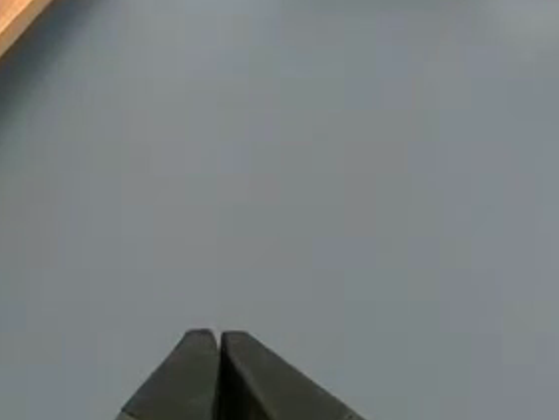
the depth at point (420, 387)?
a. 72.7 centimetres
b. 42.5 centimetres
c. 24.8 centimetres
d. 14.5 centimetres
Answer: c
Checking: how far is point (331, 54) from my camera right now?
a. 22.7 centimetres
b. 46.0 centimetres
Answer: b
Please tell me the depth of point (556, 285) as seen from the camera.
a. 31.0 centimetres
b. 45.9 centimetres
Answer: a
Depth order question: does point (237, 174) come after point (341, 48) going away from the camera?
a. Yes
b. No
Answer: b
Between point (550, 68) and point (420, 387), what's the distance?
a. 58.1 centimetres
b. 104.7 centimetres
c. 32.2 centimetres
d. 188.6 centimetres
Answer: c
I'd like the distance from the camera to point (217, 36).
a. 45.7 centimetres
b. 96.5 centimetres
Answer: a
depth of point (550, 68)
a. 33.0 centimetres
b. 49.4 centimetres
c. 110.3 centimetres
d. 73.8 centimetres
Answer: b
